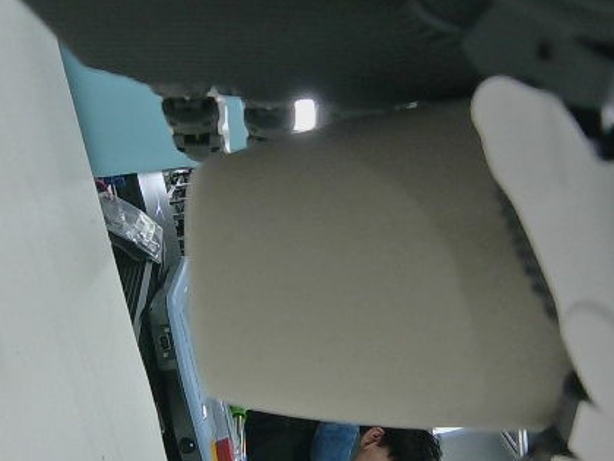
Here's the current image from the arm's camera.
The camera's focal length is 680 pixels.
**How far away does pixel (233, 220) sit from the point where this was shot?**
11.6 centimeters

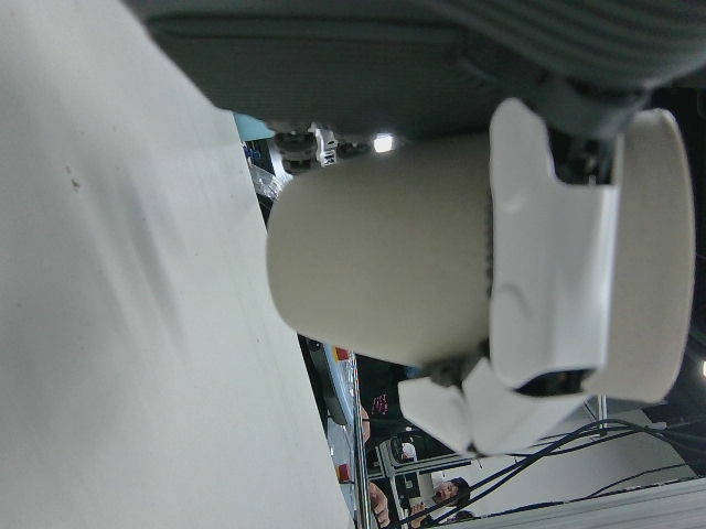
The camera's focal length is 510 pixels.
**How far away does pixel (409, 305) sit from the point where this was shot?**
10.9 centimeters

